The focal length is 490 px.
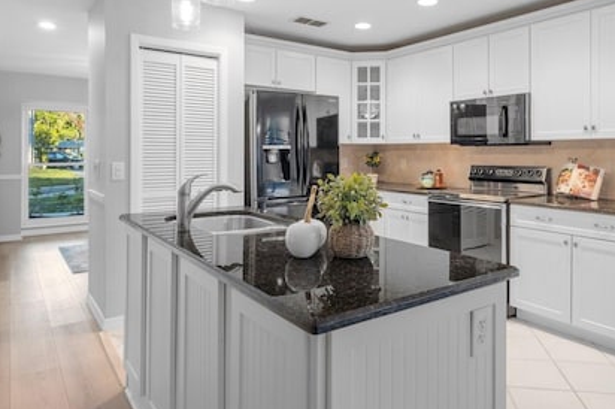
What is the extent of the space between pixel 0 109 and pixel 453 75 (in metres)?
6.36

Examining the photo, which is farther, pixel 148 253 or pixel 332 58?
pixel 332 58

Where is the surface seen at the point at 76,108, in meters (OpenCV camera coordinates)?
(-3.50, -1.50, 7.72)

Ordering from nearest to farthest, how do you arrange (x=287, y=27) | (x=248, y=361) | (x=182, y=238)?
(x=248, y=361)
(x=182, y=238)
(x=287, y=27)

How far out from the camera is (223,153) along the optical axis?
3927 mm

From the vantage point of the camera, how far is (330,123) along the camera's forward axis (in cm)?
472

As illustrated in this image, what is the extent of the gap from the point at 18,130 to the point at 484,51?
662 centimetres

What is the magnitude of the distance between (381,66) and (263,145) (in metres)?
1.70

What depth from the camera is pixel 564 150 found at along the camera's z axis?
365cm

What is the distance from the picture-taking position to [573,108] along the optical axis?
10.8ft

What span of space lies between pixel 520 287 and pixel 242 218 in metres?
2.09

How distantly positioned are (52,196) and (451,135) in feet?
20.9

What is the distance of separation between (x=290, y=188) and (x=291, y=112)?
69 cm

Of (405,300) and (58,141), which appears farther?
(58,141)

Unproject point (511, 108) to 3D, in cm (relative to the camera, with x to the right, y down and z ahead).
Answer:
(163, -77, 370)

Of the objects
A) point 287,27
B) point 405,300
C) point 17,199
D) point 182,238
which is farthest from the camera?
point 17,199

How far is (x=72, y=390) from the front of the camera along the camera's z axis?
2.82m

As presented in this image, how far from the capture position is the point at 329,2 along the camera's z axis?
3613 mm

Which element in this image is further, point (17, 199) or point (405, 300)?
point (17, 199)

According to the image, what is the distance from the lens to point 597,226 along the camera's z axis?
2.90m

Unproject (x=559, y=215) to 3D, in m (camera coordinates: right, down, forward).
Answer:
(1.68, 0.08, 3.11)

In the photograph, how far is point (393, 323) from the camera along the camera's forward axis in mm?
1219

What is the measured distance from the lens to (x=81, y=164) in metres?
8.15
